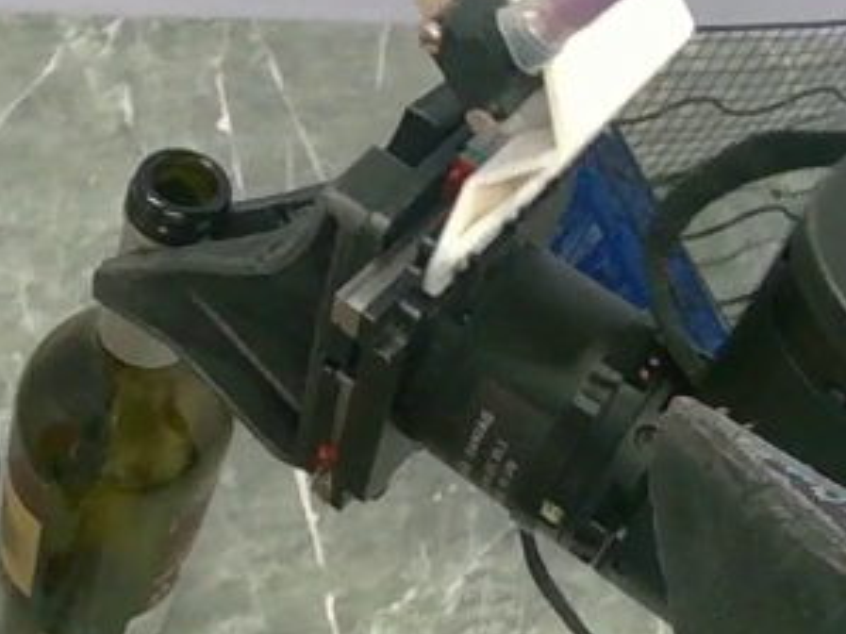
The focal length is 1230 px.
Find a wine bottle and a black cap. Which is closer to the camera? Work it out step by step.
Wine bottle: at (120, 425), depth ~ 38.8 cm
Black cap: at (176, 202), depth ~ 33.9 cm
Compare the depths: 33.9 < 38.8
Answer: black cap
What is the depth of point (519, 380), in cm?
26.5
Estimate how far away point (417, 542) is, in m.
0.61
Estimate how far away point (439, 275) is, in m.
0.25
